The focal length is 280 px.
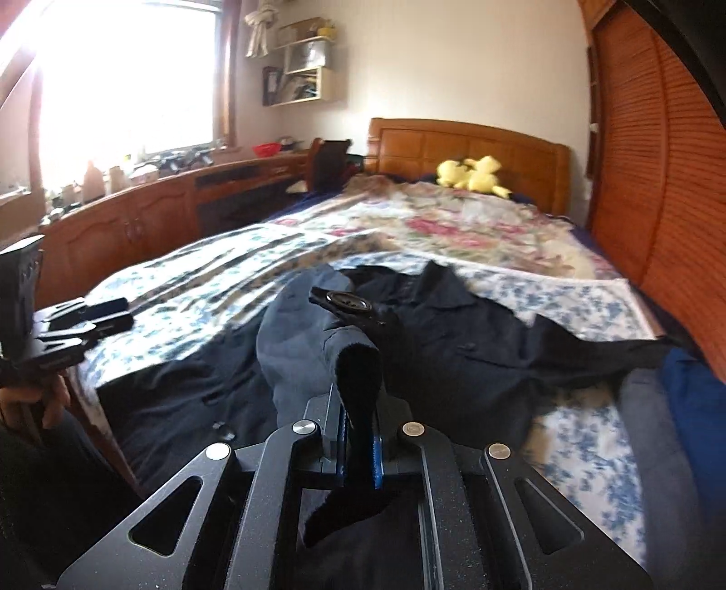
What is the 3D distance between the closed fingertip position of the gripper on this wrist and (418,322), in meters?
0.353

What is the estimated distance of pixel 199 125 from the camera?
4.825 ft

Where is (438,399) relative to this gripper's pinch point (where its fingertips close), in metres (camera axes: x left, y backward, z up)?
(-0.102, -0.194, -0.087)

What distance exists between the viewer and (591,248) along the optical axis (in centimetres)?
87.8

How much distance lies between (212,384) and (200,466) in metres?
0.303

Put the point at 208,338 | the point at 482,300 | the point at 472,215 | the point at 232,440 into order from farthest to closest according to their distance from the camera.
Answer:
the point at 472,215
the point at 482,300
the point at 208,338
the point at 232,440

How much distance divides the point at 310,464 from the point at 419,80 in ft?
7.304

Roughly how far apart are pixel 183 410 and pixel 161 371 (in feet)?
0.246

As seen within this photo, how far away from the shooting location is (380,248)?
2.585 ft

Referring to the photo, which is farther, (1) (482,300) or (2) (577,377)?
(1) (482,300)

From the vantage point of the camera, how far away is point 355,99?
175.9cm

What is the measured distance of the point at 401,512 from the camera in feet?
0.597

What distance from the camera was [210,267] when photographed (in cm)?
66.7

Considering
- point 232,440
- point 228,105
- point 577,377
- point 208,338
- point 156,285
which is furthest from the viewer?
point 228,105

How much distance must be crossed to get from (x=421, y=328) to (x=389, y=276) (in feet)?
0.574

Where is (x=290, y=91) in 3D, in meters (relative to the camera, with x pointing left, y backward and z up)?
(0.511, -1.713, 1.650)

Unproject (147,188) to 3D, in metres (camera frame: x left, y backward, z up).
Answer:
(0.927, -0.916, 0.503)

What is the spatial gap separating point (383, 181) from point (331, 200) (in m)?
0.469

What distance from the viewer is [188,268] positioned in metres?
0.673

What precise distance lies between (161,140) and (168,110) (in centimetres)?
22.5

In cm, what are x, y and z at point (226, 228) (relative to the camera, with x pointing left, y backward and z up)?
(73.6, -144.3, 41.3)

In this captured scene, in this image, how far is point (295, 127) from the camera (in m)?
2.059

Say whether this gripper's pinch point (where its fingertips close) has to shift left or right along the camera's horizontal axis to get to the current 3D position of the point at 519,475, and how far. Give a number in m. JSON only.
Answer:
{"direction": "right", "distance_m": 0.042}

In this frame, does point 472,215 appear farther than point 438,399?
Yes

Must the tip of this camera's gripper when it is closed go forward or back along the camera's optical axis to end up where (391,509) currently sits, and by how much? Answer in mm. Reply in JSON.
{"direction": "forward", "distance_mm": 57}

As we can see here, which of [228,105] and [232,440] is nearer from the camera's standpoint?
[232,440]

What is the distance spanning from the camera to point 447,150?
1.621m
